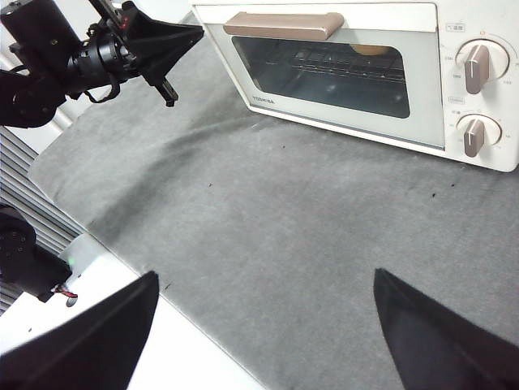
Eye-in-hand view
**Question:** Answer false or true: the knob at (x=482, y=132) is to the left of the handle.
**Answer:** False

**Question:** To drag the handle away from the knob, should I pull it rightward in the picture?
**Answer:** No

